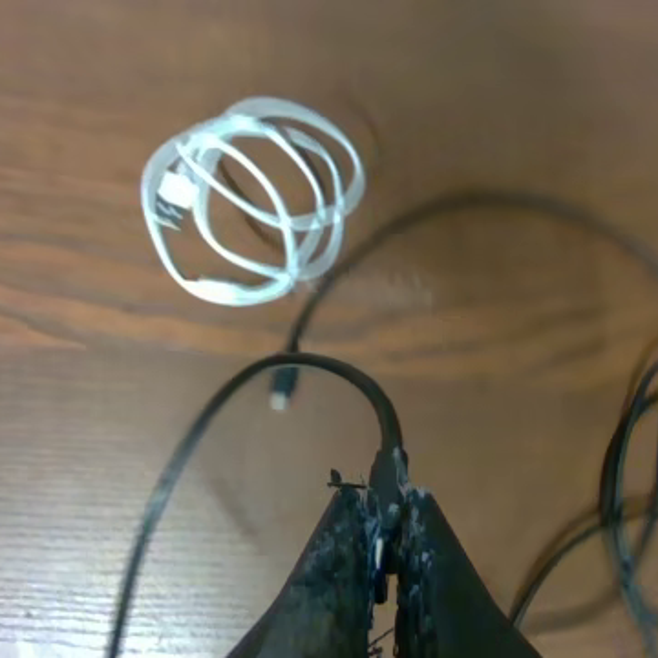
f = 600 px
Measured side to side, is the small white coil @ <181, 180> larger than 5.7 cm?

yes

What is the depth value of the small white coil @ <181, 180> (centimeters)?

31.8 cm

